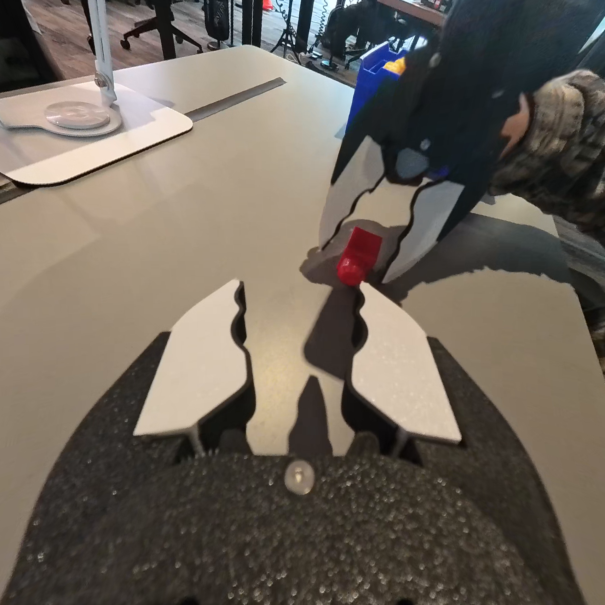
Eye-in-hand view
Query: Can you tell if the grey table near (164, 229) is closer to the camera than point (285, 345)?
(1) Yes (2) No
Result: (2) No
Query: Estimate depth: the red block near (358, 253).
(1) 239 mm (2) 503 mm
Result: (1) 239 mm
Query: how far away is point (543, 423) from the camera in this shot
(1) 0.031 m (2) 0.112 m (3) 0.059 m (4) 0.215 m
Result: (4) 0.215 m
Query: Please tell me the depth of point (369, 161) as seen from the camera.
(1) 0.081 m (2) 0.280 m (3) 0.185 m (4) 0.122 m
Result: (3) 0.185 m
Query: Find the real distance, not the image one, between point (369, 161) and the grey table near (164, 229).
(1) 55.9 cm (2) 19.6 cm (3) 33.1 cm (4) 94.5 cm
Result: (2) 19.6 cm
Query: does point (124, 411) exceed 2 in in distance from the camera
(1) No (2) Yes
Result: (2) Yes
